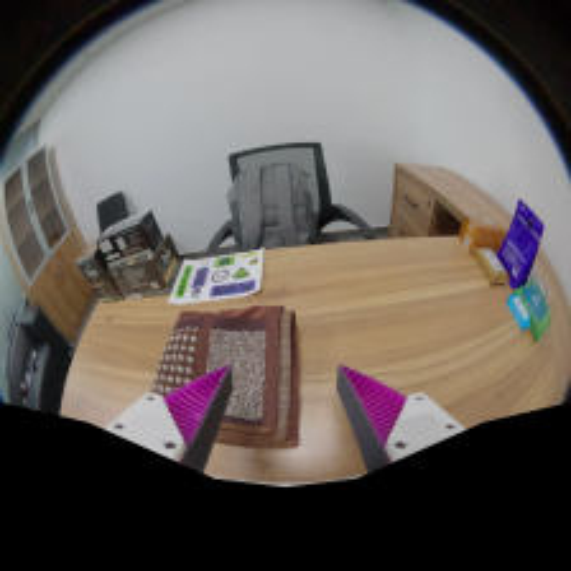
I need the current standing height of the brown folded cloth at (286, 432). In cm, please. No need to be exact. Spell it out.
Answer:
four centimetres
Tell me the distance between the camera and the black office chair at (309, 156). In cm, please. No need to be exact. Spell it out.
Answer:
eighty-five centimetres
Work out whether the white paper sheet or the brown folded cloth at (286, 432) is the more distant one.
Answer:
the white paper sheet
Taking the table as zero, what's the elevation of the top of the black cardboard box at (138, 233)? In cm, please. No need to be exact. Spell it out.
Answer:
sixteen centimetres
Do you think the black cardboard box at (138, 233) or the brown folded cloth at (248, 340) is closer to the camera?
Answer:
the brown folded cloth
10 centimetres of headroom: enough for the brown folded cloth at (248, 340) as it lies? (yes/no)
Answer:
yes
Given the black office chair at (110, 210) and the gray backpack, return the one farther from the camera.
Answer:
the black office chair
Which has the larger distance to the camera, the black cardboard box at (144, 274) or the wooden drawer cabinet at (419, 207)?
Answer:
the wooden drawer cabinet
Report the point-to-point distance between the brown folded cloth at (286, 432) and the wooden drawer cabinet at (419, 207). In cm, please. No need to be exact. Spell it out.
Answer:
one hundred four centimetres
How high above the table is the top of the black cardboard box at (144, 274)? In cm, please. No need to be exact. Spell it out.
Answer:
ten centimetres
